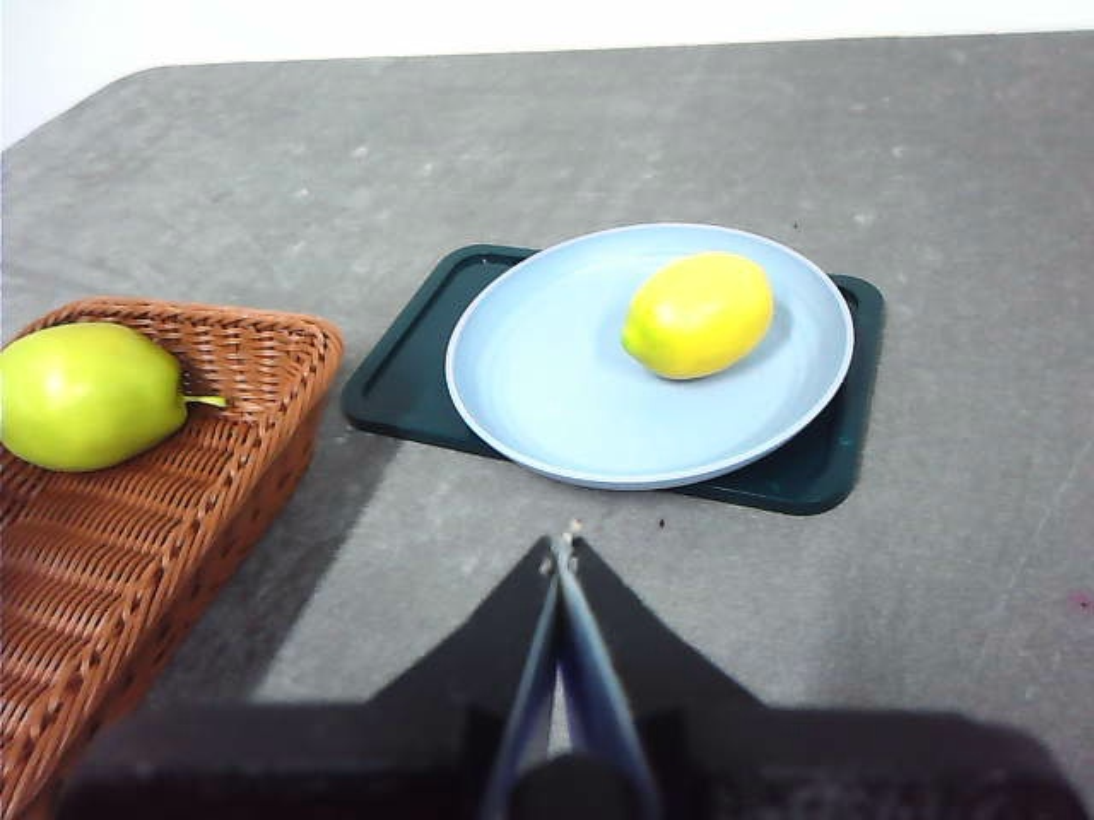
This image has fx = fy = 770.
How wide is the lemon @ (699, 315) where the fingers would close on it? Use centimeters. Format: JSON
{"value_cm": 6.9}

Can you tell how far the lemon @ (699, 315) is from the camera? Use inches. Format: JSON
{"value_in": 13.7}

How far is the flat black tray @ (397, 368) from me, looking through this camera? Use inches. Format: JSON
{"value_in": 17.2}

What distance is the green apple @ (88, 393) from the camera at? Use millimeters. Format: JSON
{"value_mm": 358}

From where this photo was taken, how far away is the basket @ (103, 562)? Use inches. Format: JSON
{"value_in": 14.1}

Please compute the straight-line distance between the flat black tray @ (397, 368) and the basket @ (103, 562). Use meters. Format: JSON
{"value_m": 0.171}

